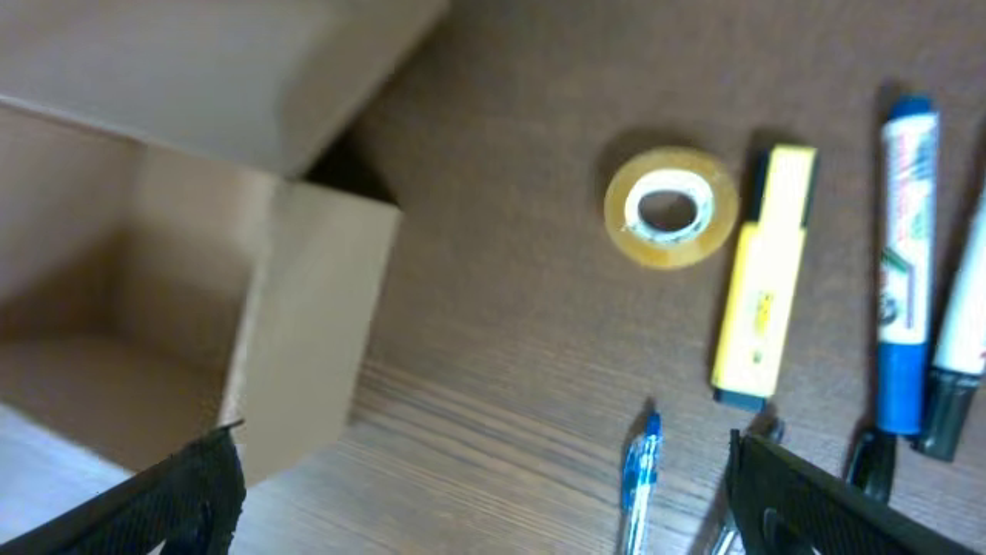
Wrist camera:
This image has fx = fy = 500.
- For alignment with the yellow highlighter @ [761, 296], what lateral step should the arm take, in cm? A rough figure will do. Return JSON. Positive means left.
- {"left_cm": -12}
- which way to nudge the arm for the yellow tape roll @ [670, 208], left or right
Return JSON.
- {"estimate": "right"}
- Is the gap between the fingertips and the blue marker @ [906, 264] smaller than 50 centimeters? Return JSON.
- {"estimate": true}
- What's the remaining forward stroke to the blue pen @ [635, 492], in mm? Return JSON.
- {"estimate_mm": 107}
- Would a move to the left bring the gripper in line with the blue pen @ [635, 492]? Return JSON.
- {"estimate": false}
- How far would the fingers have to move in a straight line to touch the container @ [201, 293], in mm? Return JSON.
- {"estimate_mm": 286}
